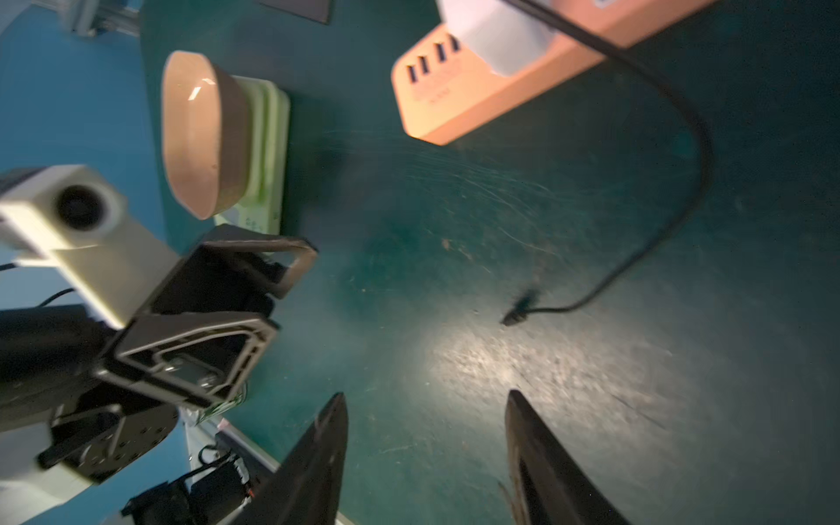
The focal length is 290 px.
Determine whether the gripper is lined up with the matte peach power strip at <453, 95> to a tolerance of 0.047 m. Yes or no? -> No.
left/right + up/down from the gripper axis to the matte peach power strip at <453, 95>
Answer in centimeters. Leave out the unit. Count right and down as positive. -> [1.8, -8.5]
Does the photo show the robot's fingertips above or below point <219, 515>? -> Above.
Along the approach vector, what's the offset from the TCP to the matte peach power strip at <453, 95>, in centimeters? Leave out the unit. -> 12.9
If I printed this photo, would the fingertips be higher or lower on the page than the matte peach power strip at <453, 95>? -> Lower.
